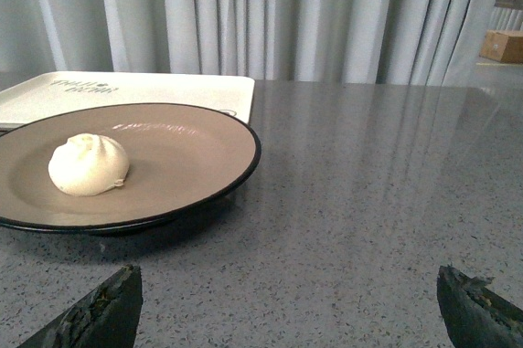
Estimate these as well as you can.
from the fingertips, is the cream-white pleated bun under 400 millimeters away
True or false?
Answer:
True
